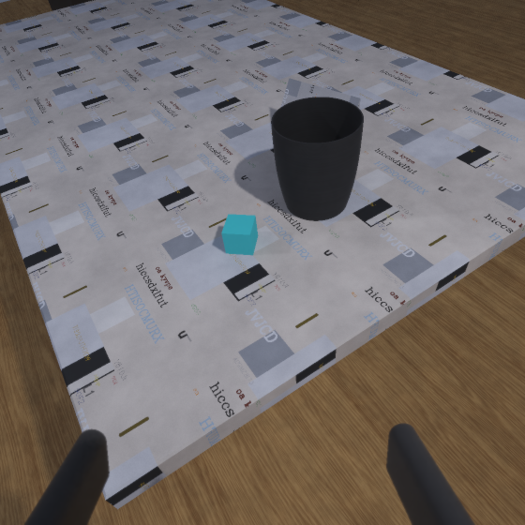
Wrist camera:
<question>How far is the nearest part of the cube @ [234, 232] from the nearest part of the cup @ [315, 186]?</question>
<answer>about 0.04 metres</answer>
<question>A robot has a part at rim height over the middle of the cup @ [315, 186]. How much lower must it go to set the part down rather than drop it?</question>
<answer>about 0.10 metres</answer>
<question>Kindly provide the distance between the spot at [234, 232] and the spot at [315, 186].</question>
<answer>about 0.09 metres</answer>
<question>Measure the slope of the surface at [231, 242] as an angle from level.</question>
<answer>about 90°</answer>
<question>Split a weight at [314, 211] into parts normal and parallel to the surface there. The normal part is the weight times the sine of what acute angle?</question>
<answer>about 11°</answer>
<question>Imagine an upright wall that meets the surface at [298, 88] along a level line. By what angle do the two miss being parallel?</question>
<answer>about 33°</answer>
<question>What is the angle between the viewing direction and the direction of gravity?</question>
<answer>about 43°</answer>
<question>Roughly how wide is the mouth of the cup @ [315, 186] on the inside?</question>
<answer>about 0.09 metres</answer>
